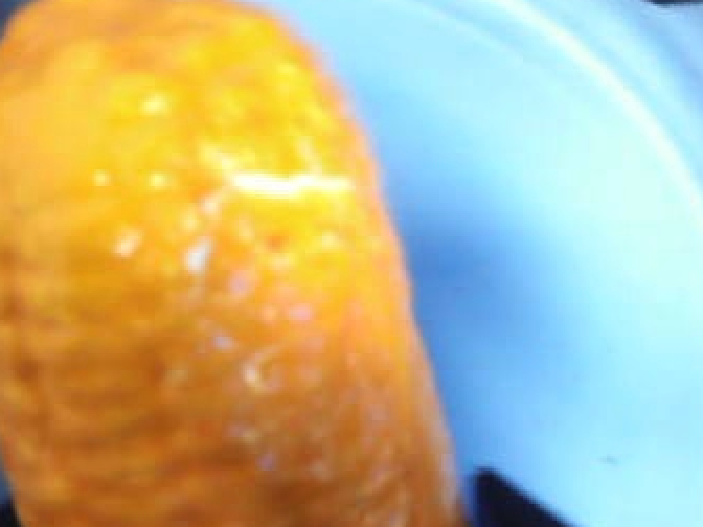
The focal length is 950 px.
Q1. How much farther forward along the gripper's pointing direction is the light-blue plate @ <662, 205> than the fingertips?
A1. 3.0 centimeters

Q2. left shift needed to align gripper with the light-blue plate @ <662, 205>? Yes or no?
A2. No

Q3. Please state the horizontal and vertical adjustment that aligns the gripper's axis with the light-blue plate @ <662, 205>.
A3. 5.7 centimeters to the right, 3.1 centimeters up

